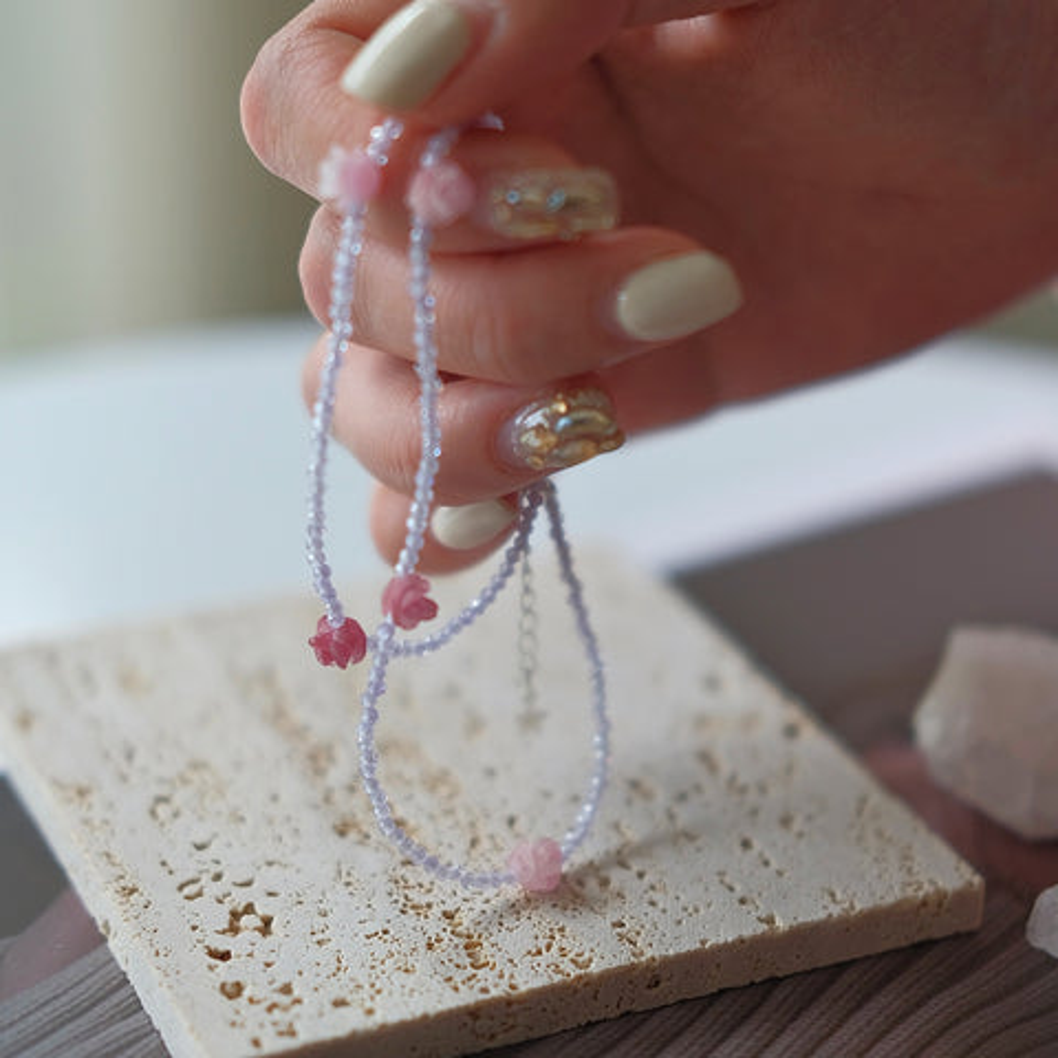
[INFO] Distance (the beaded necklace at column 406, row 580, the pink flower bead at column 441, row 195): 5.1 cm
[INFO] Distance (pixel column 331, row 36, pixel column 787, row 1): 6.2 cm
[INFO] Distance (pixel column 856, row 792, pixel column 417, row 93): 12.4 cm
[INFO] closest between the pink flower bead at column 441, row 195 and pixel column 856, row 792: the pink flower bead at column 441, row 195
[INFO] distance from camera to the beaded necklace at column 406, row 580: 32.1 cm
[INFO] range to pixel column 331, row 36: 32.1 cm
